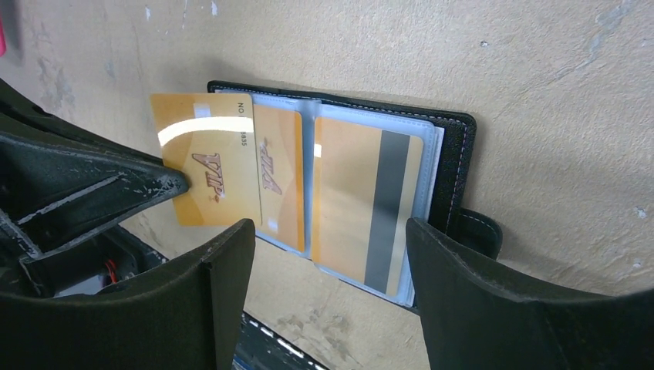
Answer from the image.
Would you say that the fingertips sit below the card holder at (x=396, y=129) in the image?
Yes.
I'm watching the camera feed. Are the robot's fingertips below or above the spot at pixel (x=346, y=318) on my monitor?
Above.
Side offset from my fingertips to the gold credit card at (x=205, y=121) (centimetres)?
6.9 cm left.
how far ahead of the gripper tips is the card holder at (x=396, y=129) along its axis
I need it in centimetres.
3.0 cm.
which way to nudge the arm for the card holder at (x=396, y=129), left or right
Right.
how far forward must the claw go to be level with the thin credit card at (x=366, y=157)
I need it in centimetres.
2.9 cm.
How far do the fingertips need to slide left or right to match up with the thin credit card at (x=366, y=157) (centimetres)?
1.7 cm right.
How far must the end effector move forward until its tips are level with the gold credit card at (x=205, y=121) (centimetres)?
6.4 cm.
